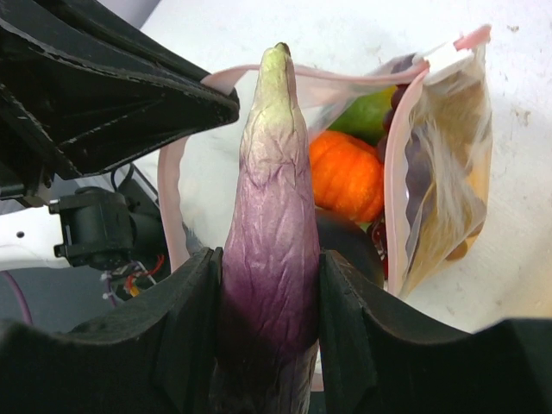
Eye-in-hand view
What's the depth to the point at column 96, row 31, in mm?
The depth is 143 mm.
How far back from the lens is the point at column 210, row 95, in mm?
Close to 167 mm.
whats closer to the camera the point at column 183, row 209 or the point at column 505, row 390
The point at column 505, row 390 is nearer the lens.
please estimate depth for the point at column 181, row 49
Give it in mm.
About 556 mm.
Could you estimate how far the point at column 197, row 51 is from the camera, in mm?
About 543 mm from the camera.
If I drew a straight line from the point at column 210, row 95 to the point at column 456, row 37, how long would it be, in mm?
358 mm or so.
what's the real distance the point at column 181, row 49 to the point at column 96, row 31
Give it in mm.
Around 451 mm, point to point.
